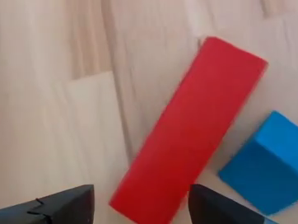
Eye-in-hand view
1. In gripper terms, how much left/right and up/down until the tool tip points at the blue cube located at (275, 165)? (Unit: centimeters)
Right by 5.3 cm; up by 1.4 cm.
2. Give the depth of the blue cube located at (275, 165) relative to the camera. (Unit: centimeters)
Around 10.5 cm.
